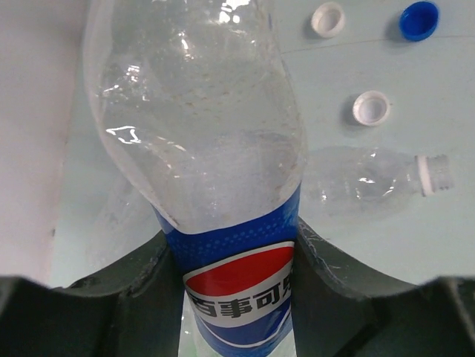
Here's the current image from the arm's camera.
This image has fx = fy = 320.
From the fingertips, how far forward (along the gripper axis) is the blue cap at (422, 26)?

The blue cap at (422, 26) is 19.9 cm ahead.

what is distance of the white cap at (370, 108) to the camera

About 30.0 cm from the camera.

which way to nudge the arm for the white cap at (370, 108), left or right

Easy: right.

